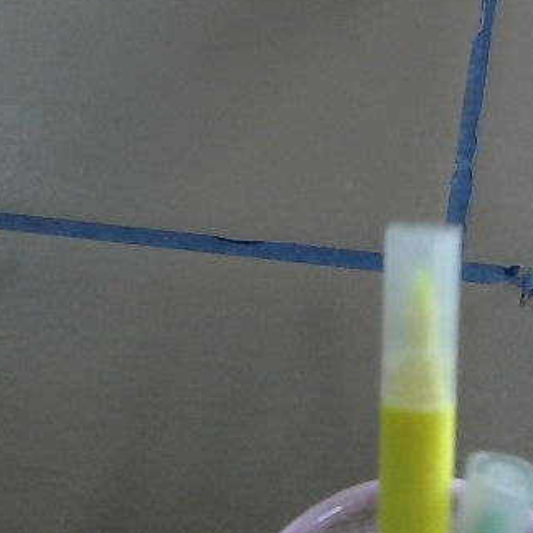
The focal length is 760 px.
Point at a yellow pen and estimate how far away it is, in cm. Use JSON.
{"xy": [419, 401], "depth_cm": 16.3}
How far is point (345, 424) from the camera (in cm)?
29.2
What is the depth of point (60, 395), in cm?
31.8
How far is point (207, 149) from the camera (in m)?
0.40
